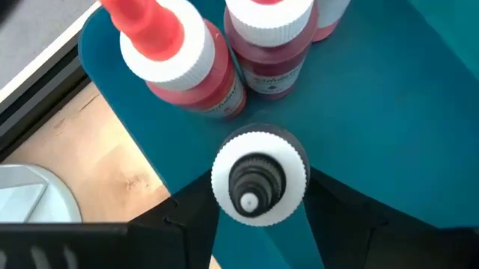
whats the distance to the dark bottle at pixel column 259, row 178 from the gripper fingers
The fingertips are 5.4 centimeters from the dark bottle at pixel column 259, row 178.

